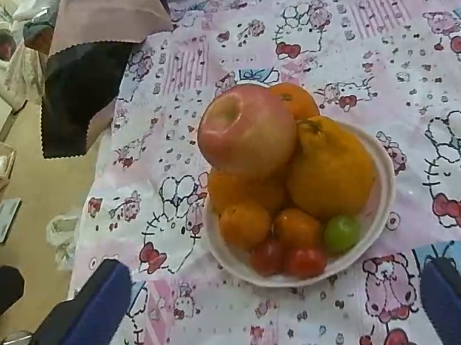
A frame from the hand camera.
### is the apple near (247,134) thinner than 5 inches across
yes

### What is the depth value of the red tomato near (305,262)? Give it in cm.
30.3 centimetres

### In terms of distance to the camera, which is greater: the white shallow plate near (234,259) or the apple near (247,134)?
the white shallow plate

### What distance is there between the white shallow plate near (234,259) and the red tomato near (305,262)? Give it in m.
0.080 metres

